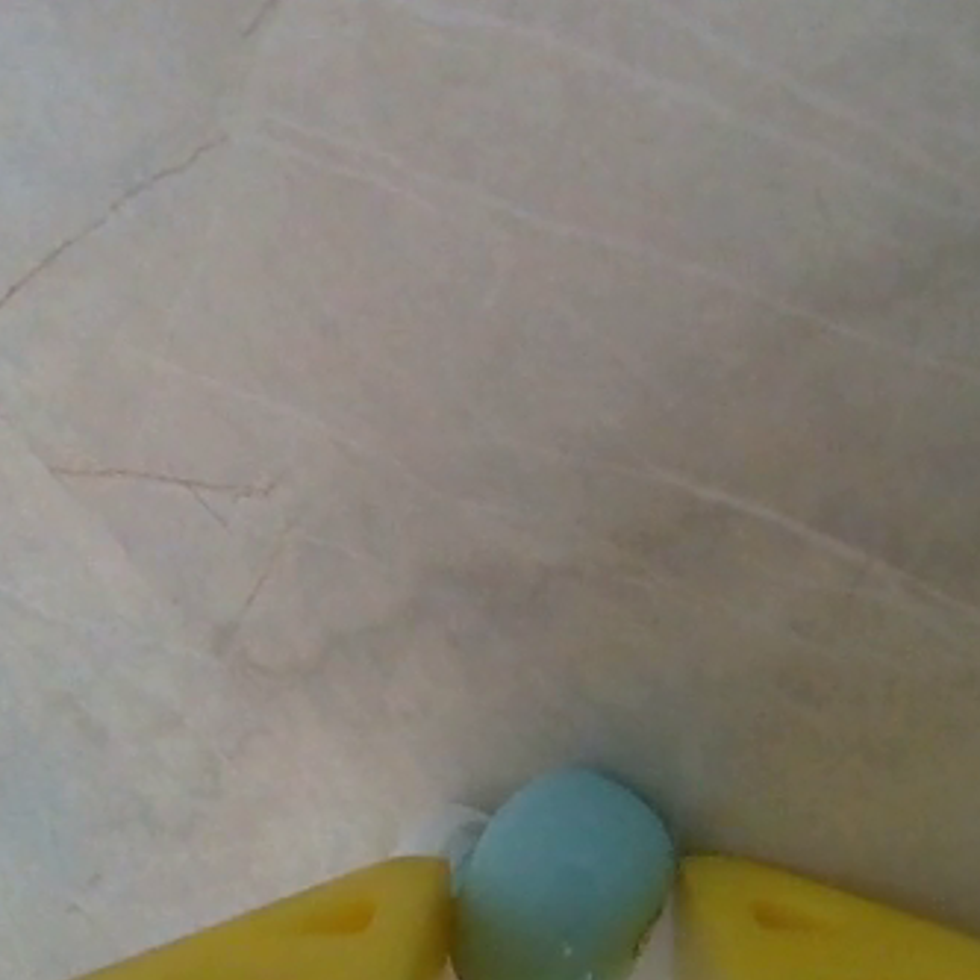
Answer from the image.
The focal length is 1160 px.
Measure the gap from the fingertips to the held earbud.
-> 0.9 cm
